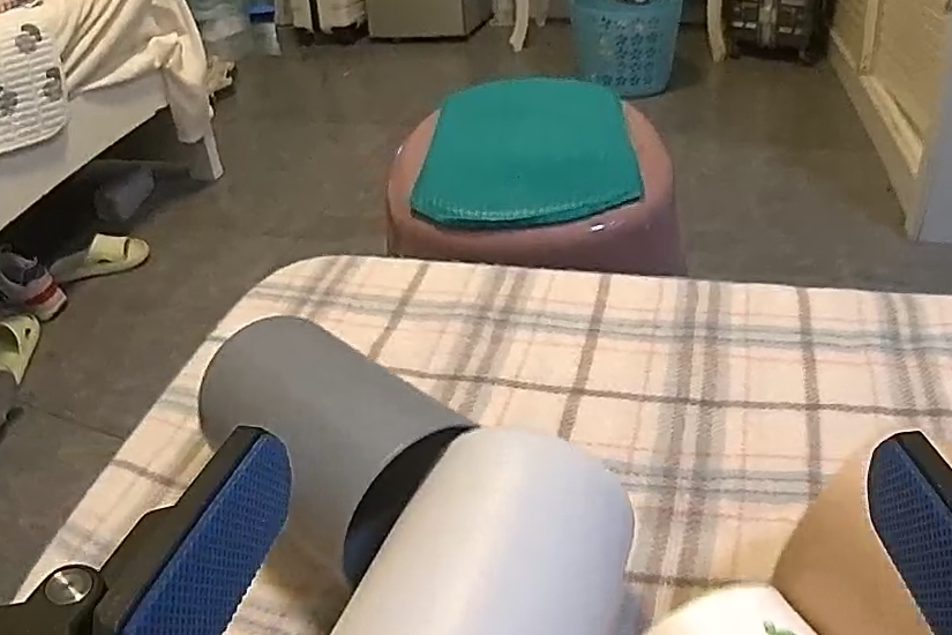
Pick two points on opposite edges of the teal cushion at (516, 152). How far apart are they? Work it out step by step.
Physical span ≈ 18.3 cm
Edge pixels: (427, 152), (634, 152)
Apparent span = 634 - 427 = 207 px
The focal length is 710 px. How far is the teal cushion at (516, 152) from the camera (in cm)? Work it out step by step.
Distance from the camera = focal length × physical span / apparent span = 710 × 18.3 / 207 = 62.8 cm
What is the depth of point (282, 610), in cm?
21.0
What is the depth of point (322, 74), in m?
2.335
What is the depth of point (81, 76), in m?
1.121
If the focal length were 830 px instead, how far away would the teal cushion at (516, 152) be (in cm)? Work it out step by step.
Distance from the camera = focal length × physical span / apparent span = 830 × 18.3 / 207 = 73.4 cm
